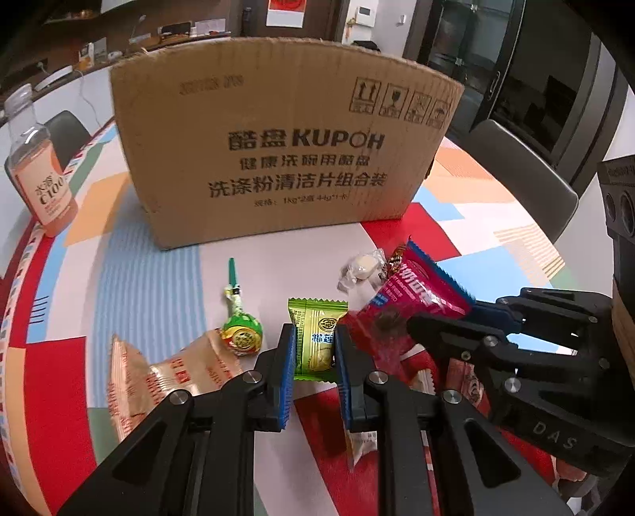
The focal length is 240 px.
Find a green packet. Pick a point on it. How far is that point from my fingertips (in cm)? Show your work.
Where the fingertips would meet: pixel (314, 333), depth ≈ 13.1 cm
Green packet: pixel (316, 318), depth ≈ 12.3 cm
Forward = object depth - fingertip depth = 12.3 - 13.1 = -0.8 cm
Right of the fingertips ≈ 0.1 cm
Down from the fingertips ≈ -1.0 cm
Straight-line distance = √(forward² + right² + down²) = √((-0.8)² + 0.1² + (-1.0)²) = 1.3 cm
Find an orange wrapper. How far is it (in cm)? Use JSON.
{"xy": [201, 368], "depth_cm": 10.6}
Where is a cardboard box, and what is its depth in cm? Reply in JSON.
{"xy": [243, 137], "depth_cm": 12.1}
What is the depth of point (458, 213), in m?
0.272
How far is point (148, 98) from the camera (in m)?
0.079
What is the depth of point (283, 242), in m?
0.198
